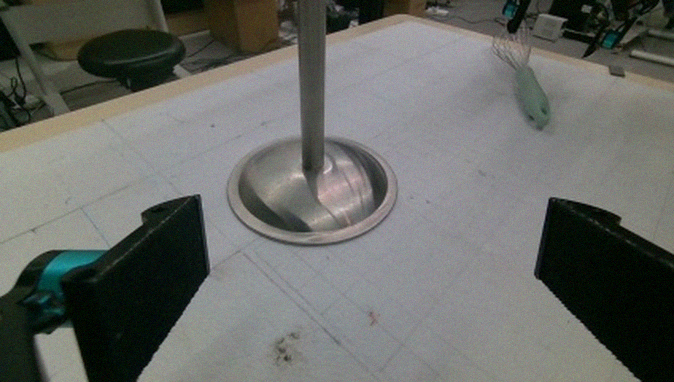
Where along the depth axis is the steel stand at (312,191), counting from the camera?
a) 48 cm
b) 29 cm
b) 29 cm
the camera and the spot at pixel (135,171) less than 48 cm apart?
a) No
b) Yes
b) Yes
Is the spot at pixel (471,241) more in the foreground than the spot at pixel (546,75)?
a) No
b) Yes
b) Yes
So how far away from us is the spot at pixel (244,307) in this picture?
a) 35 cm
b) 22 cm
b) 22 cm
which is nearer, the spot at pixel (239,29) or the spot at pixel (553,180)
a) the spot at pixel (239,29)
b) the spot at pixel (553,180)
b) the spot at pixel (553,180)
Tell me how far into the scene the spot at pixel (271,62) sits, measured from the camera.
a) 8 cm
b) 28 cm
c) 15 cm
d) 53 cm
d) 53 cm
